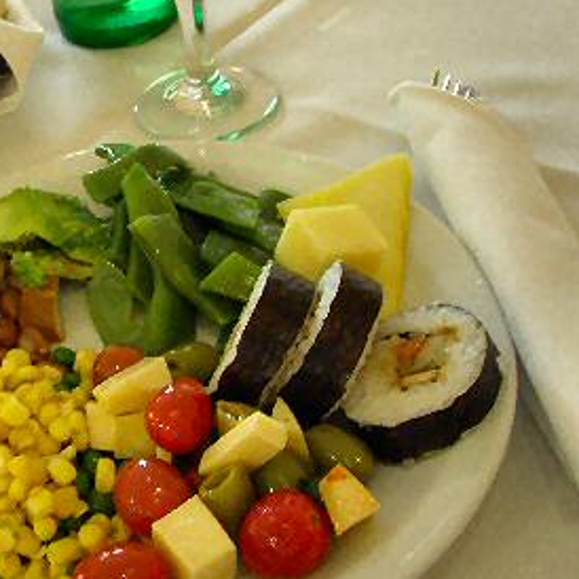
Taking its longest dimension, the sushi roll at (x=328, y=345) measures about 2 inches.
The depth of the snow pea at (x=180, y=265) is 24 inches.
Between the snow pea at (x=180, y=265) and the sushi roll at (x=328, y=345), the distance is 3 inches.
